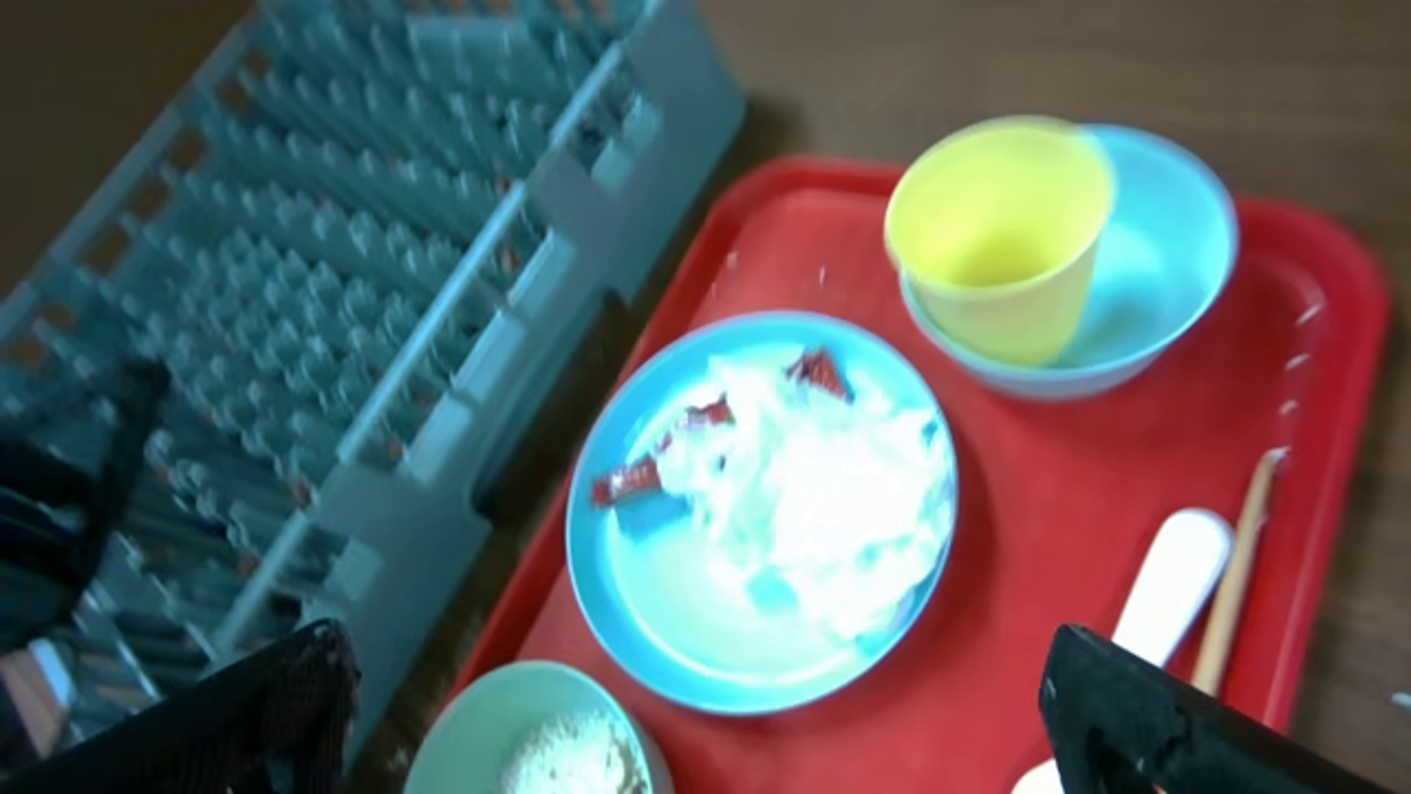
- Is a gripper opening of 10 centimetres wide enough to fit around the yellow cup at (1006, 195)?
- Yes
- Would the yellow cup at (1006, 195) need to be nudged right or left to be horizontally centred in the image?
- Left
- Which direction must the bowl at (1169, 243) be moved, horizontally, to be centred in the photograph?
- Left
